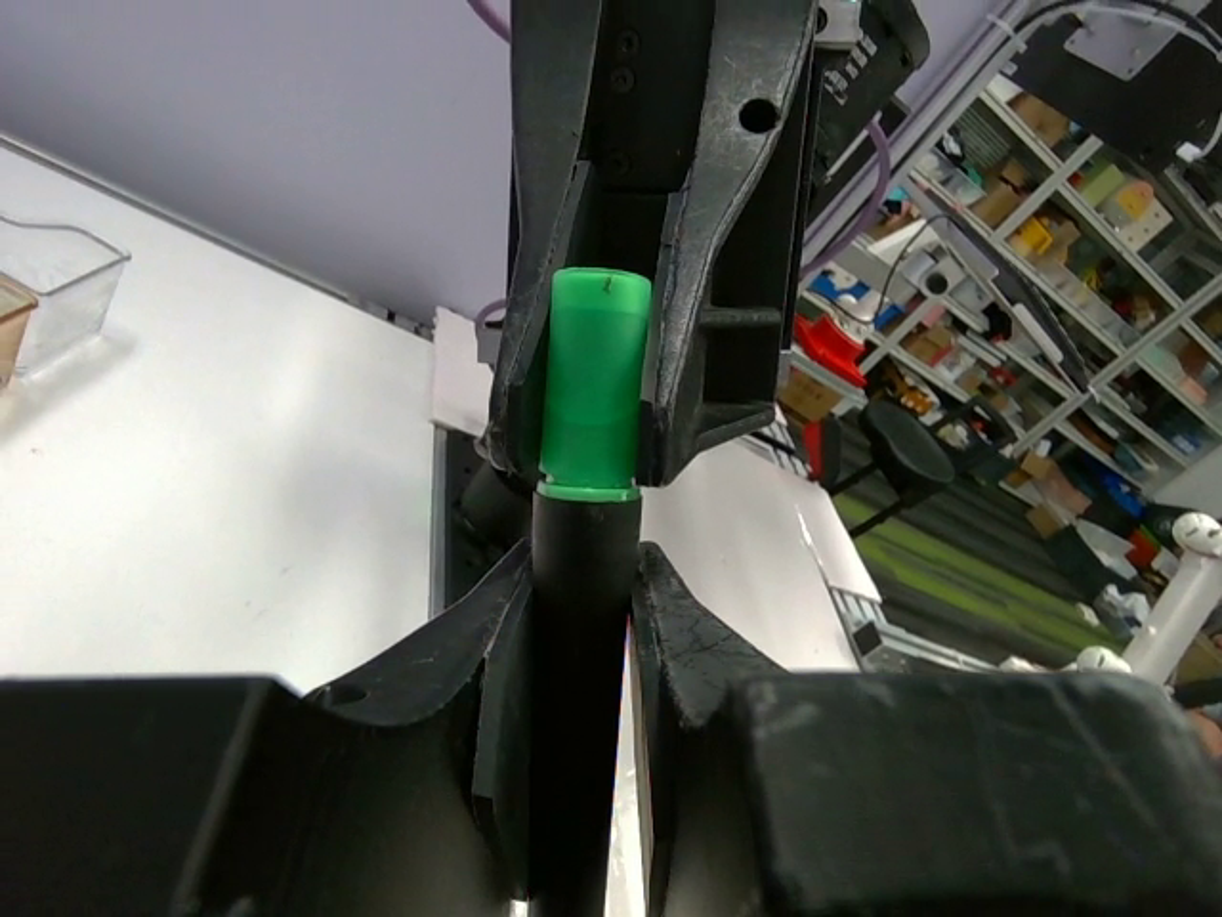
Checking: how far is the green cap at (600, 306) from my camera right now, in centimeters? approx. 10 centimeters
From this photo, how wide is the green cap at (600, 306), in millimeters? approx. 13 millimeters
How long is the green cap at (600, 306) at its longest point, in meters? approx. 0.03 meters
